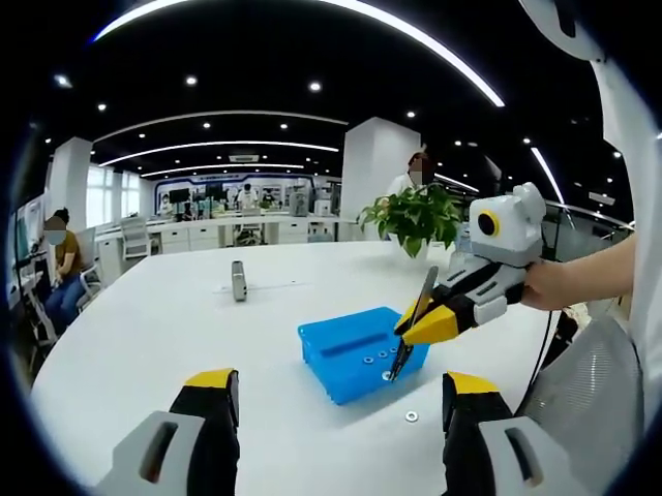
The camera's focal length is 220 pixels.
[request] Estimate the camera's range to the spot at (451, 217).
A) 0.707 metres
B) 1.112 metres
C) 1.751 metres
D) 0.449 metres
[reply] A)
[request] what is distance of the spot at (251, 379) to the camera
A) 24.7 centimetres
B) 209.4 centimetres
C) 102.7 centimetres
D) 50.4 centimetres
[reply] A)
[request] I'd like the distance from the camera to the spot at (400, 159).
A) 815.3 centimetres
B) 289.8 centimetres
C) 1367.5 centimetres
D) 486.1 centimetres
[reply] B)
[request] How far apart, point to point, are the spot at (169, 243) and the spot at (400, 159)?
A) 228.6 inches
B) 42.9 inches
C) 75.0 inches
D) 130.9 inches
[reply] D)
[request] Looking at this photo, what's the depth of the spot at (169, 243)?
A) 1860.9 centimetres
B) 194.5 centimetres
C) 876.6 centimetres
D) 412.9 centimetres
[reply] B)
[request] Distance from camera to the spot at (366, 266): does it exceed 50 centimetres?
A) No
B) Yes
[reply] B)
